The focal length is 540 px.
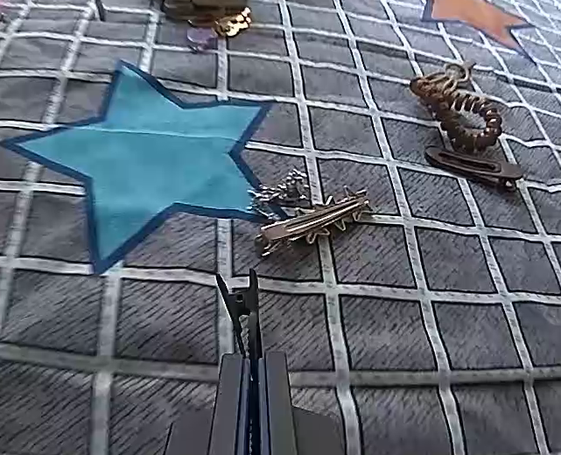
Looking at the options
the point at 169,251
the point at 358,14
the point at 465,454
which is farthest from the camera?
the point at 358,14

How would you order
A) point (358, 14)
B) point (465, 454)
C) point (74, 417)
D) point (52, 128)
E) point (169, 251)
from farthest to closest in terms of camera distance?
point (358, 14), point (52, 128), point (169, 251), point (465, 454), point (74, 417)

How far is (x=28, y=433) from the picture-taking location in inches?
6.03

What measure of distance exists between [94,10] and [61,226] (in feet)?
0.567

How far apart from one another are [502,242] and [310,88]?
0.135 metres

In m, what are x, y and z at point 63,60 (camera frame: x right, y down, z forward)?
(-0.118, -0.092, 0.269)

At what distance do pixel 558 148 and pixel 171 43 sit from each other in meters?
0.257

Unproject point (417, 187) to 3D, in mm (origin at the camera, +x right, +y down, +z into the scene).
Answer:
(69, -20, 266)

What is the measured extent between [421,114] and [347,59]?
5.9cm

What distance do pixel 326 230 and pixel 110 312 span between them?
0.098m

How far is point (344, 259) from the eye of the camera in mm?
227

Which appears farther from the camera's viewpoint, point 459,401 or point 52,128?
point 52,128

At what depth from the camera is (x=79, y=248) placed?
201 millimetres

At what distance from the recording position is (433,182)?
0.272m

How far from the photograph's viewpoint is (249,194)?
238mm

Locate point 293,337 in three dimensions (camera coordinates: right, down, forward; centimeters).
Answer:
(0.5, 4.1, 19.8)

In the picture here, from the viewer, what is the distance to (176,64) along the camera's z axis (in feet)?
0.928

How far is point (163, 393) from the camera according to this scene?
17.4 cm

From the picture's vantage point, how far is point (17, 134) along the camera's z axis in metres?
0.231

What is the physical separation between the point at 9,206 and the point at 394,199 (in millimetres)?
175

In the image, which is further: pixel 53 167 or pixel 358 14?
pixel 358 14

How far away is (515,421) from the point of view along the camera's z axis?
0.637 feet

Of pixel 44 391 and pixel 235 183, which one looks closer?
pixel 44 391
